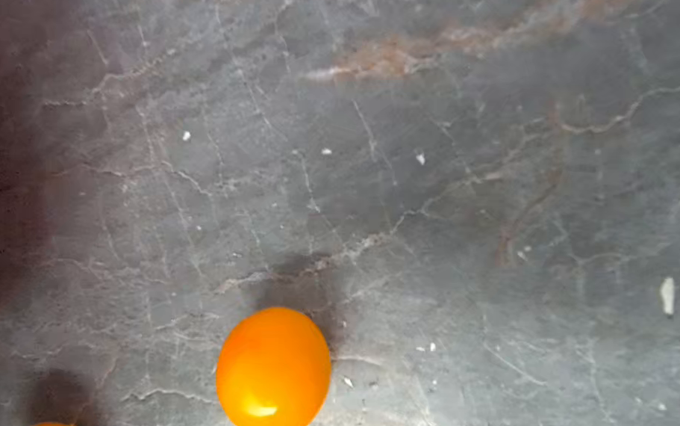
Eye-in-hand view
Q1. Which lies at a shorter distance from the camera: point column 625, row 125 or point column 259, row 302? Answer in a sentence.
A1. Point column 625, row 125 is nearer.

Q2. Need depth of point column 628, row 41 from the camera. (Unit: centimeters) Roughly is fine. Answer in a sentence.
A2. It's roughly 13 cm from the lens.

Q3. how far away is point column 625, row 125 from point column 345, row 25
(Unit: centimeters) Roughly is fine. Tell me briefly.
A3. About 8 cm apart.

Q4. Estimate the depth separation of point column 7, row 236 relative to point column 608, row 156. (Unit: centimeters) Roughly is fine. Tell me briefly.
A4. Roughly 4 cm.

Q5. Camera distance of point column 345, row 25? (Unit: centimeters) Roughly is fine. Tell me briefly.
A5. 15 cm or so.

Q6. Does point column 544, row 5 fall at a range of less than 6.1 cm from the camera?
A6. No.

